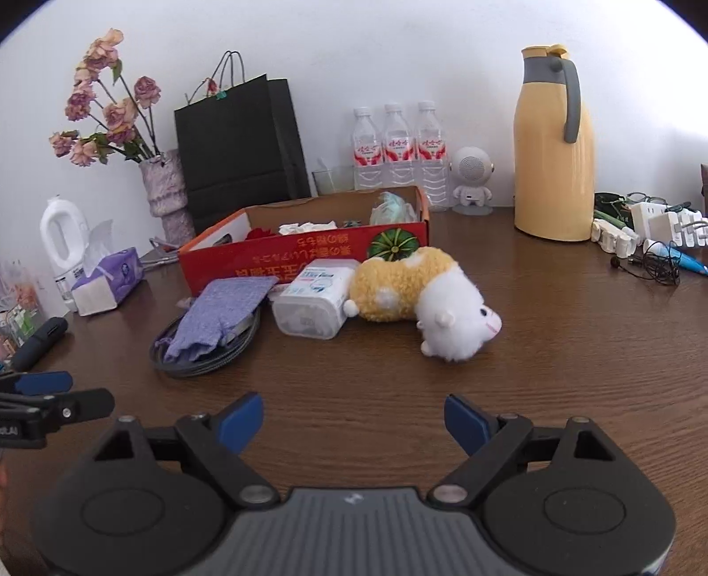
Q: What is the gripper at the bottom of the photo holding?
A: Nothing, its jaws are open and empty.
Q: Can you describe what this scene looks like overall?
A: A dark brown wooden table stands against a white wall and holds many household items. There is an open red box, a plush toy, a vase of pink flowers, a black paper bag, water bottles, a yellow jug and some tangled cables. Black gripper parts with blue pads show along the bottom and left edges.
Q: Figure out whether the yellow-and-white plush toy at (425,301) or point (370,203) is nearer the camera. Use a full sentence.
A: Point (370,203) and the yellow-and-white plush toy at (425,301) differ in depth, and the closer of them is the yellow-and-white plush toy at (425,301).
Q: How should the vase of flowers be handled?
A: Hold it firmly by the body of the vase and keep it upright, without pulling on the flowers.
